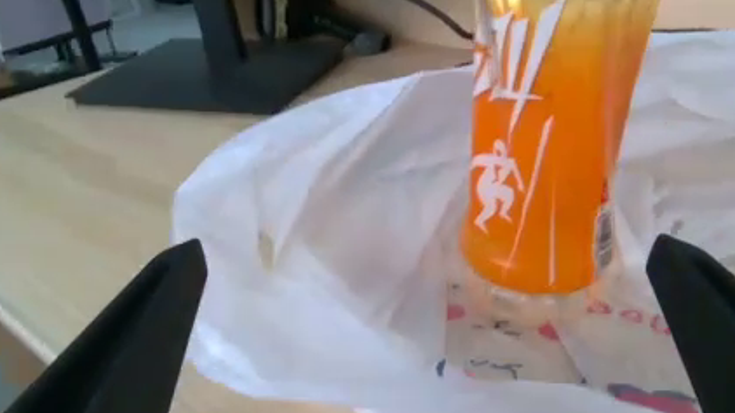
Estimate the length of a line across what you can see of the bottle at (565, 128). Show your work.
True size ≈ 5.8 cm
Opposite edges: (472, 124), (622, 131)
Apparent size = √((622 − 472)² + (131 − 124)²) = 150 px
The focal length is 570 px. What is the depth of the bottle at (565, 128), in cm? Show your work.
Depth = focal length × true size ÷ apparent size = 570 × 5.8 ÷ 150 = 22.0 cm
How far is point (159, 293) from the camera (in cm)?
9.7
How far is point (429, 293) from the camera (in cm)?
27.1
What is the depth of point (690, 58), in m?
0.280
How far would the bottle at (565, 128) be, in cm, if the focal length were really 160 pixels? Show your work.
Depth = focal length × true size ÷ apparent size = 160 × 5.8 ÷ 150 = 6.2 cm
